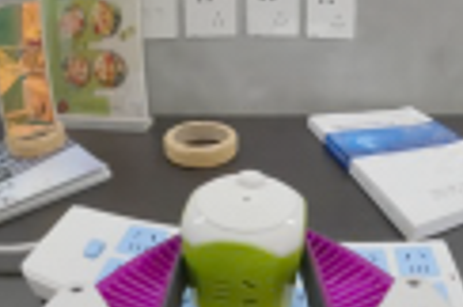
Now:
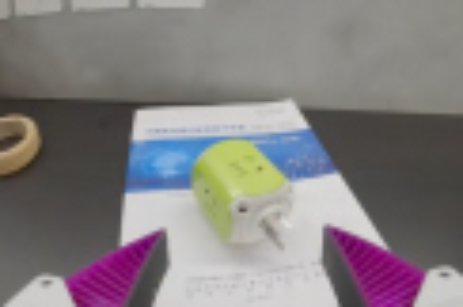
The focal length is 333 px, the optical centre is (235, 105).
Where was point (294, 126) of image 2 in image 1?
[422, 120]
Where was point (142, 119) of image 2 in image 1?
[319, 121]
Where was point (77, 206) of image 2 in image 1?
[308, 177]
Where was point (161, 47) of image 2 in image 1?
[319, 68]
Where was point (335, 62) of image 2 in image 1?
[434, 78]
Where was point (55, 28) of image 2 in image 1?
[226, 50]
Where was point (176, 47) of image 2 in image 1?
[331, 68]
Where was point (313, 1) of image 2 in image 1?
[421, 34]
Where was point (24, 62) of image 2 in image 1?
[186, 80]
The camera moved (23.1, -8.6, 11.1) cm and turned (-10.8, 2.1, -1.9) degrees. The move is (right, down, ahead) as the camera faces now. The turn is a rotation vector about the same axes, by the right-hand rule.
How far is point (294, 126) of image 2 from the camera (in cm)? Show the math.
Match in image 1: (422, 120)
Lens distortion: too large to triangulate
Estimated depth ≈ 40.1 cm
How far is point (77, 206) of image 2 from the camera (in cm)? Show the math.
Match in image 1: (308, 177)
Lens distortion: too large to triangulate
Estimated depth ≈ 29.6 cm
